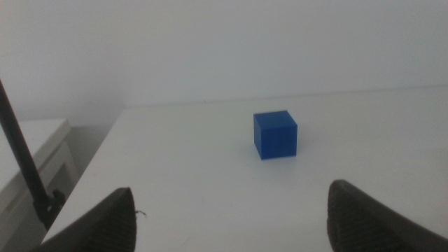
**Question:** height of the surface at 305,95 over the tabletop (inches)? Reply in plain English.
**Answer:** Relative to the tabletop, the height of the surface at 305,95 is 0.0 inches.

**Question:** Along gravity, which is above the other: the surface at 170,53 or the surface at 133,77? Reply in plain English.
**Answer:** Of the surface at 170,53 and the surface at 133,77, the surface at 170,53 is higher.

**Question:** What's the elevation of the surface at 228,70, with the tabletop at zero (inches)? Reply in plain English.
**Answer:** Measured up from the tabletop, the surface at 228,70 is at 2.5 inches.

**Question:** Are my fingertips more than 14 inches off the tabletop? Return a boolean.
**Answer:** False

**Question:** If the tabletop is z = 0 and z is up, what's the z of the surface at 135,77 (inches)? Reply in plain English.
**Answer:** Measured up from the tabletop, the surface at 135,77 is at 2.5 inches.

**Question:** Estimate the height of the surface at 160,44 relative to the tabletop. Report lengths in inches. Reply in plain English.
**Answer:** The surface at 160,44 is 4.9 inches above the tabletop.

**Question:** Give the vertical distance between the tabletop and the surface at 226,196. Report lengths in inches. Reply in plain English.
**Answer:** Measured up from the tabletop, the surface at 226,196 is at 0.0 inches.

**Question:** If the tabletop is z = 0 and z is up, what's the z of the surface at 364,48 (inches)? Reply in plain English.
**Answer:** The surface at 364,48 is 3.4 inches above the tabletop.

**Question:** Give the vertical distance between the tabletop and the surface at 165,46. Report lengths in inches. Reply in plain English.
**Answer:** The surface at 165,46 is 4.8 inches above the tabletop.

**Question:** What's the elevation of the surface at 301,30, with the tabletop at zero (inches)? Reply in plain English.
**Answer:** Measured up from the tabletop, the surface at 301,30 is at 5.1 inches.

